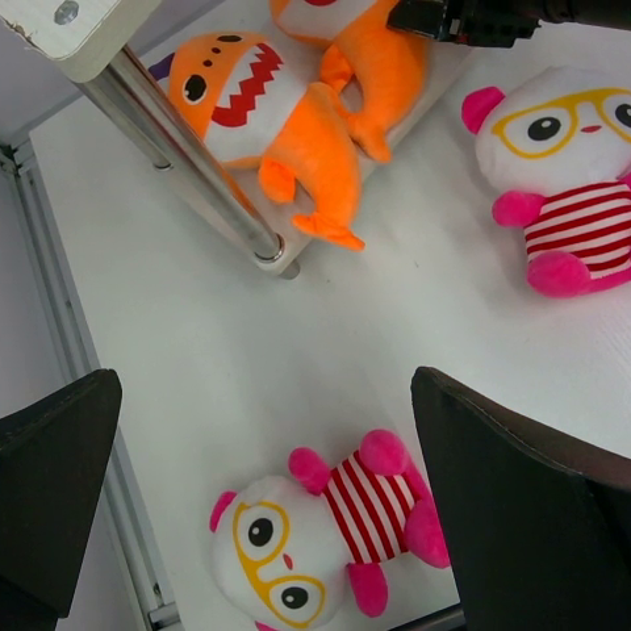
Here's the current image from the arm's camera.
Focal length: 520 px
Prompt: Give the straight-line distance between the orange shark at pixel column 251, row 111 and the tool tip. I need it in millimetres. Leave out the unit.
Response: 317

